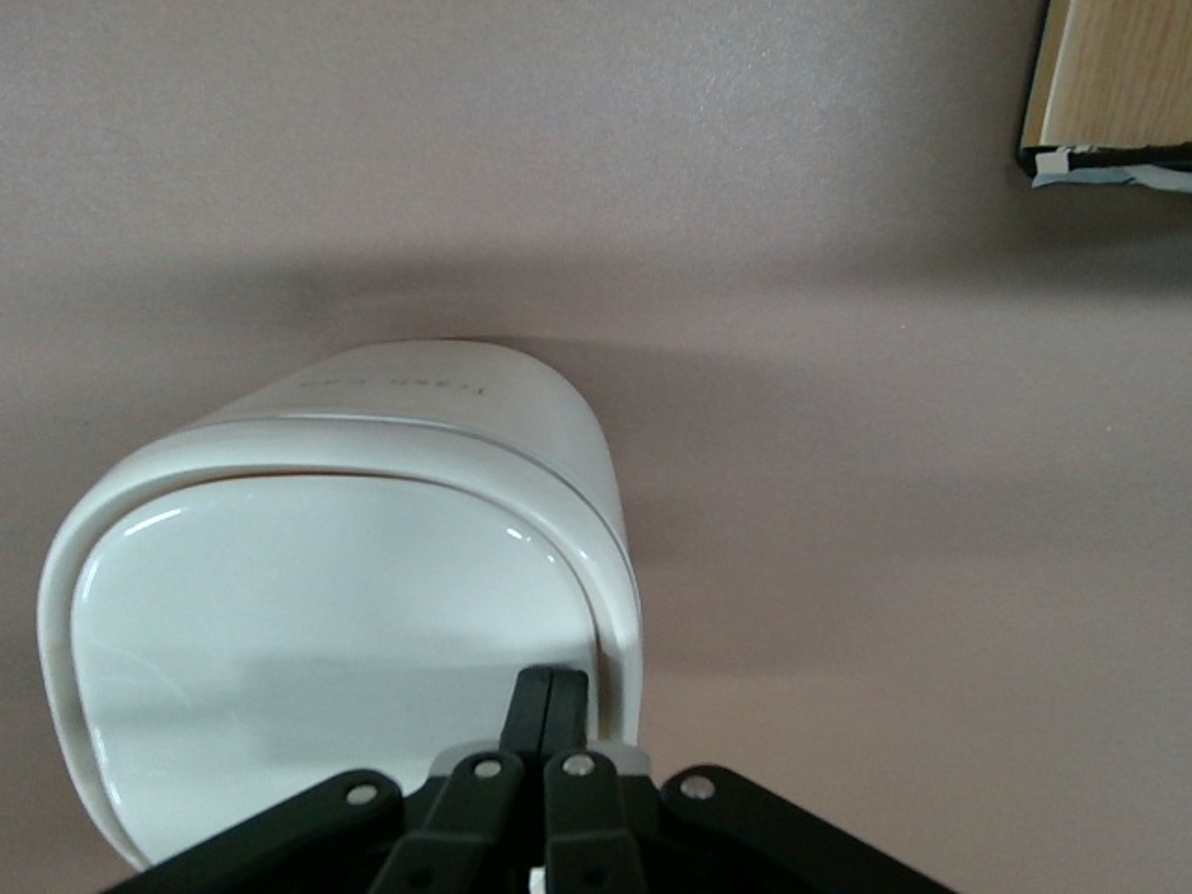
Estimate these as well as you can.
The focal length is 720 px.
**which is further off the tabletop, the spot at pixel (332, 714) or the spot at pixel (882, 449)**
It's the spot at pixel (332, 714).

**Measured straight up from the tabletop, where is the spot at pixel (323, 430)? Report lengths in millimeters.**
It's 130 mm up.

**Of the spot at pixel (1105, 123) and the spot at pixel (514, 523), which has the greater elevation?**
It's the spot at pixel (514, 523).

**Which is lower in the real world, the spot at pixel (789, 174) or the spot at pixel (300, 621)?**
It's the spot at pixel (789, 174).

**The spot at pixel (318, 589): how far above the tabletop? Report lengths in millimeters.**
It's 138 mm up.

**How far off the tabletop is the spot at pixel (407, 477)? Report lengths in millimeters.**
Its height is 136 mm.

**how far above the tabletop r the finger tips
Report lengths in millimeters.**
The tips are 137 mm up.

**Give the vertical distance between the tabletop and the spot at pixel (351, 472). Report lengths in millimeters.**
Its height is 135 mm.

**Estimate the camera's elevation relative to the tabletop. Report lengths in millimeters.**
The camera is at 266 mm.

